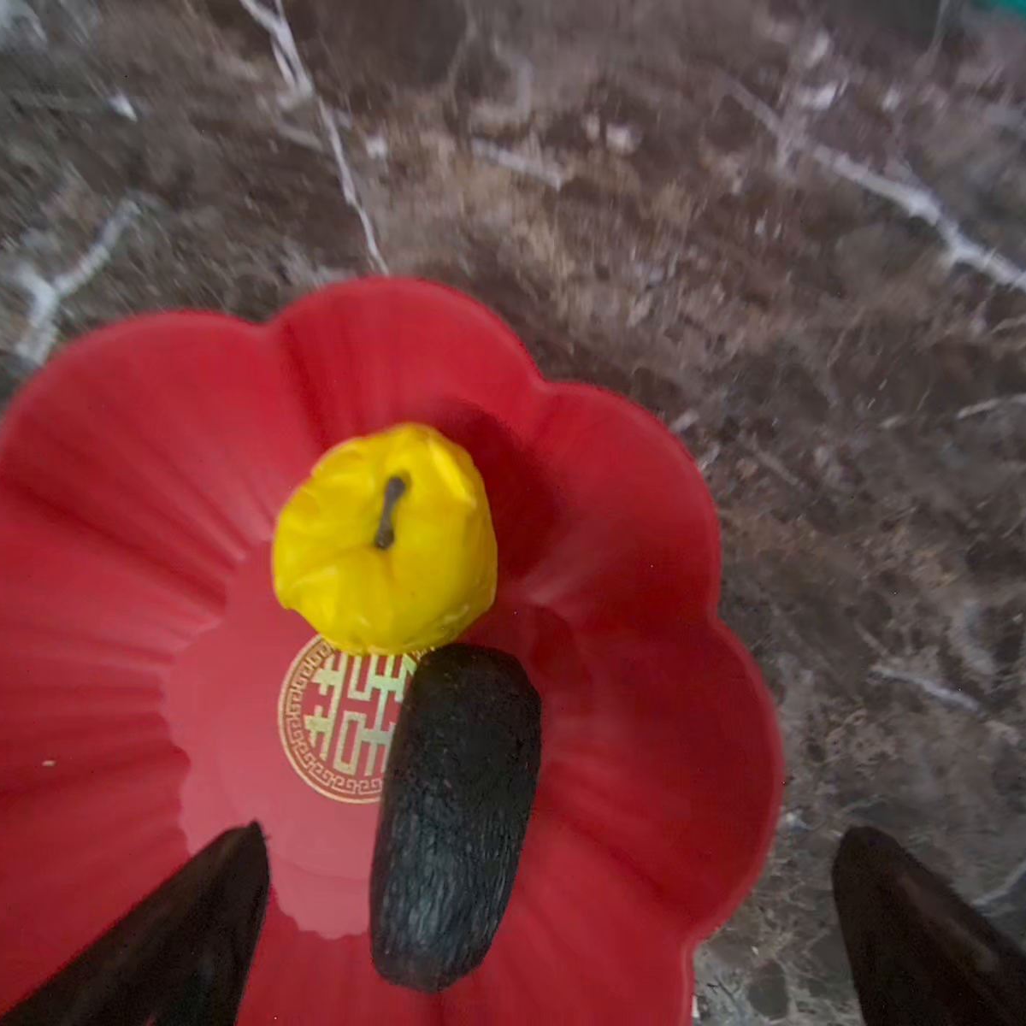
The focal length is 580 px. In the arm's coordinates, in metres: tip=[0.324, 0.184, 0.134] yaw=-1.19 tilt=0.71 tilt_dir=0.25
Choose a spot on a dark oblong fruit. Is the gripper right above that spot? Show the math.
Dark oblong fruit: at (456, 816)
Where the gripper would land: (510, 776)
Offset right in the picture ≈ -0.015 m
Offset up in the picture ≈ -0.009 m
Picture right, in the arm's axes = (cos(yaw), sin(yaw)) = (cos(-1.19), sin(-1.19)) = (0.372, -0.928)
Picture up, in the arm's axes = (-sin(yaw), cos(yaw)) = (0.928, 0.372)
Move = offset right × picture right + offset up × picture up = -0.015 × (0.372, -0.928) + (-0.009) × (0.928, 0.372) = (-0.014, 0.011) m
Target = tip + move = (0.324, 0.184) + (-0.014, 0.011) = (0.310, 0.195) m
Distance to move = √((-0.014)² + 0.011²) = 0.018 m
Lined up (within 0.02 m)? 0.018 < 0.02, so yes
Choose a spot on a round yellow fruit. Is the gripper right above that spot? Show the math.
Round yellow fruit: at (384, 541)
Where the gripper would land: (510, 776)
Offset right in the picture ≈ -0.037 m
Offset up in the picture ≈ 0.059 m
Picture right, in the arm's axes = (cos(yaw), sin(yaw)) = (cos(-1.19), sin(-1.19)) = (0.372, -0.928)
Picture up, in the arm's axes = (-sin(yaw), cos(yaw)) = (0.928, 0.372)
Move = offset right × picture right + offset up × picture up = -0.037 × (0.372, -0.928) + 0.059 × (0.928, 0.372) = (0.041, 0.056) m
Target = tip + move = (0.324, 0.184) + (0.041, 0.056) = (0.365, 0.240) m
Distance to move = √(0.041² + 0.056²) = 0.069 m
Lined up (within 0.02 m)? 0.069 ≥ 0.02, so no
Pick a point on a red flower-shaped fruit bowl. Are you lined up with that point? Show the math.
Red flower-shaped fruit bowl: at (44, 621)
Where the gripper would land: (510, 776)
Offset right in the picture ≈ -0.142 m
Offset up in the picture ≈ 0.042 m
Picture right, in the arm's axes = (cos(yaw), sin(yaw)) = (cos(-1.19), sin(-1.19)) = (0.372, -0.928)
Picture up, in the arm's axes = (-sin(yaw), cos(yaw)) = (0.928, 0.372)
Move = offset right × picture right + offset up × picture up = -0.142 × (0.372, -0.928) + 0.042 × (0.928, 0.372) = (-0.014, 0.147) m
Target = tip + move = (0.324, 0.184) + (-0.014, 0.147) = (0.310, 0.331) m
Distance to move = √((-0.014)² + 0.147²) = 0.148 m
Lined up (within 0.02 m)? 0.148 ≥ 0.02, so no
